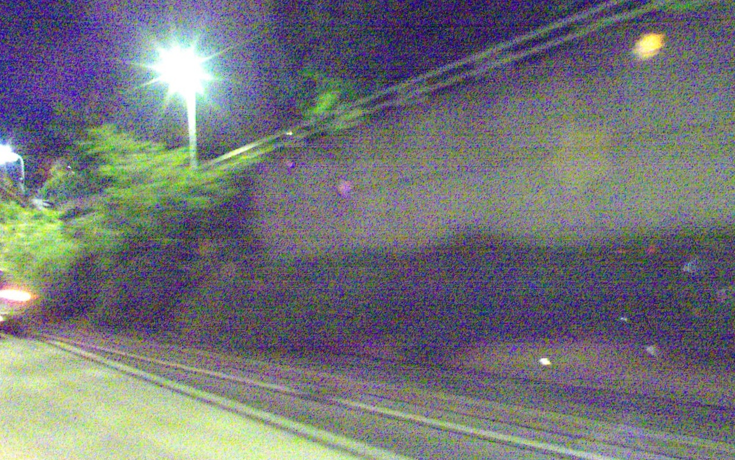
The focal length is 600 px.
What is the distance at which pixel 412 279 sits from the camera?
291 inches

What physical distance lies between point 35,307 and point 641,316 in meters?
10.6

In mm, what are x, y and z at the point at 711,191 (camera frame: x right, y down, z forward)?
(3463, -378, 5892)

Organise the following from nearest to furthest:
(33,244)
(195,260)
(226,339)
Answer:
1. (226,339)
2. (195,260)
3. (33,244)

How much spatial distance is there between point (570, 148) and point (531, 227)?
40.7 inches

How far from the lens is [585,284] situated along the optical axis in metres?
5.74

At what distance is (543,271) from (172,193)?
9111 mm

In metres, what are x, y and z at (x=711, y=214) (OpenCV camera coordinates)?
(3.48, -0.15, 5.90)

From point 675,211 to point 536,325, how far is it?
6.09 feet

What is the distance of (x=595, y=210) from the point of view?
6.81 metres

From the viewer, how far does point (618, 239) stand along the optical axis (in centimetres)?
630

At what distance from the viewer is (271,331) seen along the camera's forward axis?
8.72 meters

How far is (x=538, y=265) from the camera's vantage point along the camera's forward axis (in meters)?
6.33

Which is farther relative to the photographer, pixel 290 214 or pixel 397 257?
pixel 290 214

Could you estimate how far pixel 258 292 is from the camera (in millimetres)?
9314

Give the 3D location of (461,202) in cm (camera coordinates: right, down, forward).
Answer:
(129, -37, 819)

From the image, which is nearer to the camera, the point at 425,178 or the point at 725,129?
the point at 725,129

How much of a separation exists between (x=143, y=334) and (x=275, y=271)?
13.0ft

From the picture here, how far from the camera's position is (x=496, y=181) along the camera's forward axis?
7.79 m

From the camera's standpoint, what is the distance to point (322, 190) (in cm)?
1039

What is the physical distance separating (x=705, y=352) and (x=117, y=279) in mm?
10852

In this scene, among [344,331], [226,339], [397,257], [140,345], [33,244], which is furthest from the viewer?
[33,244]

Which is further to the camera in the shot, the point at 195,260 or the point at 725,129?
the point at 195,260
